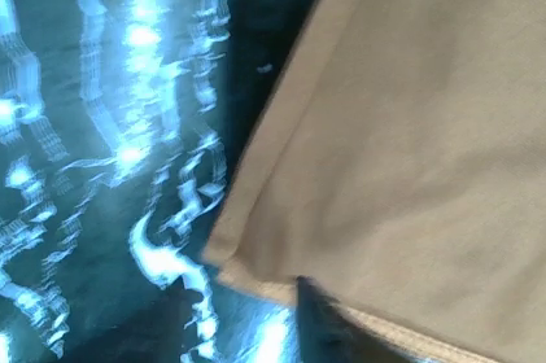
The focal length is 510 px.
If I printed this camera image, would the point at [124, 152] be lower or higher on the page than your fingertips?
higher
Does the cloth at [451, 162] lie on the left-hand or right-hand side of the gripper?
right
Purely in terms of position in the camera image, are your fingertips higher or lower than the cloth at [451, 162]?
lower
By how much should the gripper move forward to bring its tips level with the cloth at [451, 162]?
approximately 0.024 m
